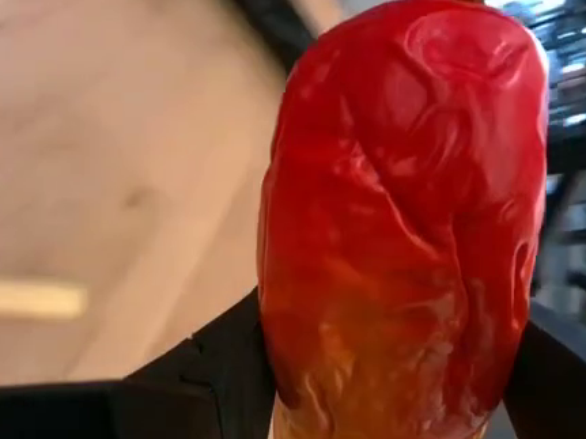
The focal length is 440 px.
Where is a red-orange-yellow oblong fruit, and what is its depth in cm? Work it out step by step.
Position in the image: (404, 189)
Opposite edges: (260, 226), (536, 233)
Apparent size = √((536 - 260)² + (233 - 226)²) = 276 px
True size ≈ 4.8 cm
Distance = focal length · true size / apparent size = 440 · 4.8 / 276 = 7.7 cm
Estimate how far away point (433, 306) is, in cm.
7.4
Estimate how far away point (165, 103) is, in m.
0.359
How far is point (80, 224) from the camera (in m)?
0.294
